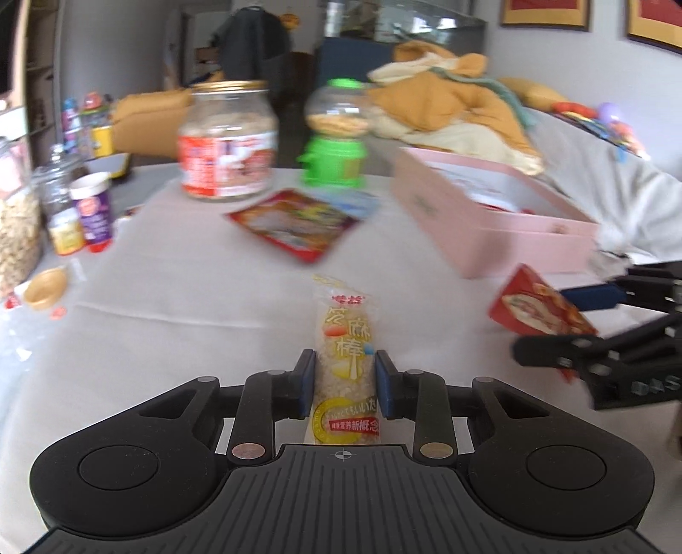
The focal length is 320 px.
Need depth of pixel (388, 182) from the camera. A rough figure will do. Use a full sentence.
The camera sees pixel (388, 182) at a depth of 45 cm.
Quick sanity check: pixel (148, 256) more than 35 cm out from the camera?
No.
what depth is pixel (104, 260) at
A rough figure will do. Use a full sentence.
In camera coordinates, pixel (104, 260) has a depth of 23 cm.
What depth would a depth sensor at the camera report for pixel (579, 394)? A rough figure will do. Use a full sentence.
The camera depth at pixel (579, 394) is 17 cm.
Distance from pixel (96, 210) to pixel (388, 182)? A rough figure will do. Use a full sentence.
Measured in 3D, the distance from pixel (388, 182) to pixel (96, 210) is 48 cm.
